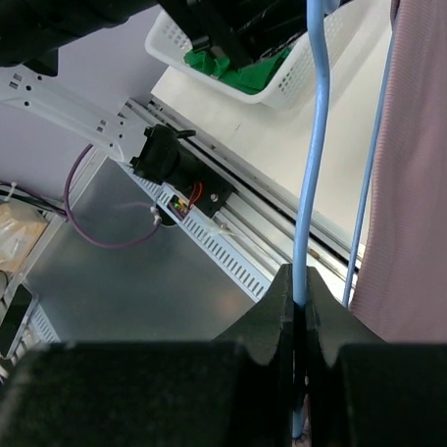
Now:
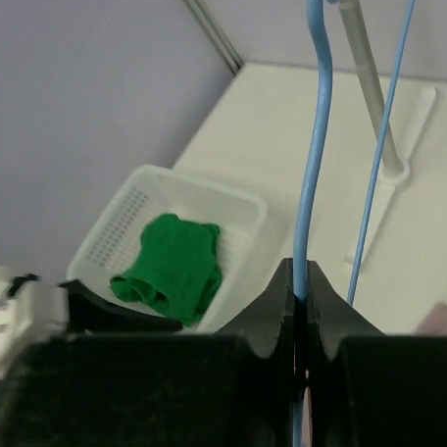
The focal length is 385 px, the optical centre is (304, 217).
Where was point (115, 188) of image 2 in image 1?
out of view
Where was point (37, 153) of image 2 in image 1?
out of view
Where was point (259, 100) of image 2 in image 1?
out of view
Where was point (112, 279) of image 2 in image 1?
[187, 54]
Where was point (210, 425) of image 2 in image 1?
on the gripper
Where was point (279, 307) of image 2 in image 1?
on the gripper
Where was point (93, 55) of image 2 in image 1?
out of view
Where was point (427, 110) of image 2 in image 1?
out of view
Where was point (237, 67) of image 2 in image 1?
out of view
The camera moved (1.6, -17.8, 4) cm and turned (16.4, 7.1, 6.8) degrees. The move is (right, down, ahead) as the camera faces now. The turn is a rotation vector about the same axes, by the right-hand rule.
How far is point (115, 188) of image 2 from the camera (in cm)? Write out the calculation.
In image 1: out of view, so can't triangulate
Depth by eye ~ 84.4 cm
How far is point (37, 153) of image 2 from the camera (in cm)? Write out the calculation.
In image 1: out of view, so can't triangulate
Depth by eye ~ 69.8 cm
